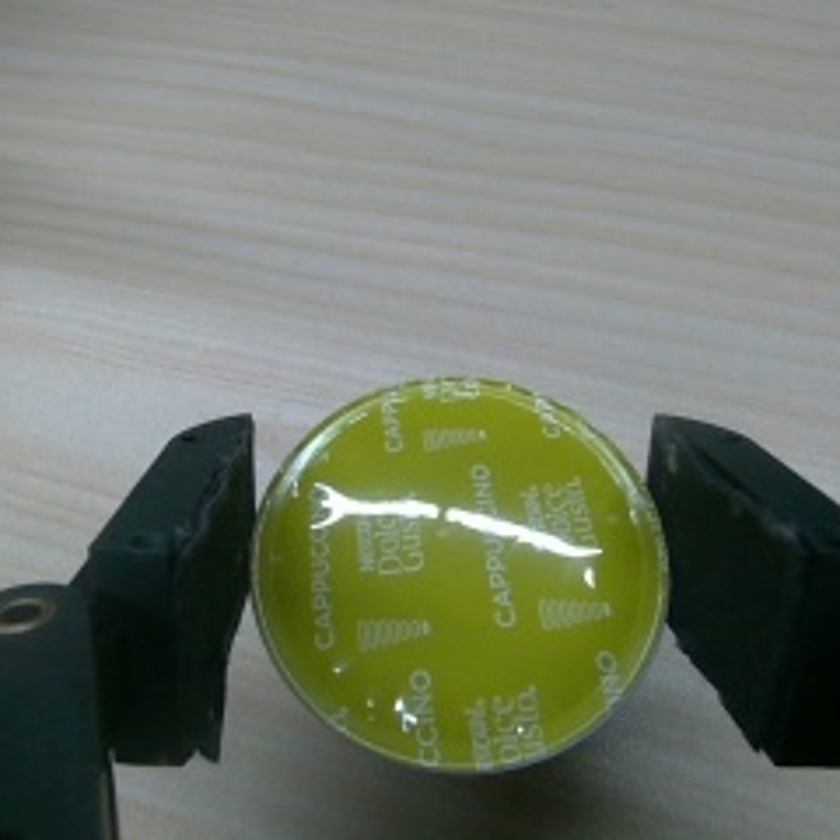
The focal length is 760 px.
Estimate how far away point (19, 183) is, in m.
0.197
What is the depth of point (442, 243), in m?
0.181
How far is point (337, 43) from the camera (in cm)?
22.5
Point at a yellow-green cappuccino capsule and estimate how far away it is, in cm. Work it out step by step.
Location: (460, 565)
Edges: (315, 430), (604, 720)
Apparent size = sqrt((604 - 315)**2 + (720 - 430)**2) = 409 px
Physical size ~ 4.4 cm
Distance from the camera = focal length * physical size / apparent size = 760 * 4.4 / 409 = 8.2 cm
